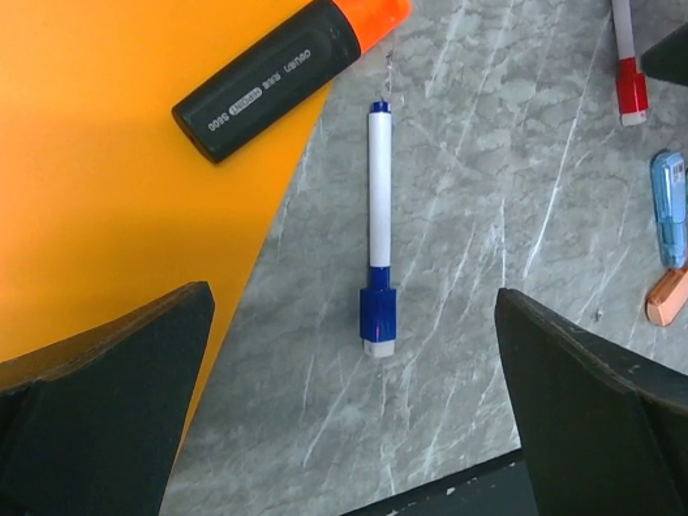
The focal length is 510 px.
left or right of the jaws: the orange-and-black highlighter at x=323, y=38
=> Left
left or right of the jaws: the orange notebook at x=91, y=24
=> Left
Going 4.5 centimeters along the direction the fingers point: short of the orange notebook at x=91, y=24 still? Reply YES or NO.
=> YES
How much more must the gripper move forward for its fingers to be level with the orange-and-black highlighter at x=323, y=38? No need to be exact.
=> 10 centimeters
The marker at x=378, y=299: still ahead of the fingertips after they advance 10 centimeters in the direction they face? Reply YES or NO.
=> NO
